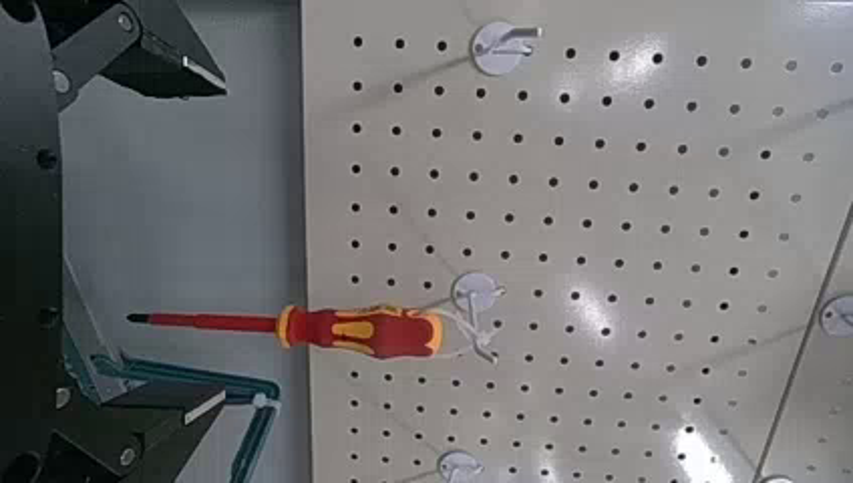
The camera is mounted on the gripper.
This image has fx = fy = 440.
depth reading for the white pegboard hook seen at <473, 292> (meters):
0.340
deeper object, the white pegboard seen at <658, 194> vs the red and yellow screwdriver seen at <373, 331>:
white pegboard
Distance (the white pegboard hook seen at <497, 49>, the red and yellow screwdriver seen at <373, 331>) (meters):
0.203
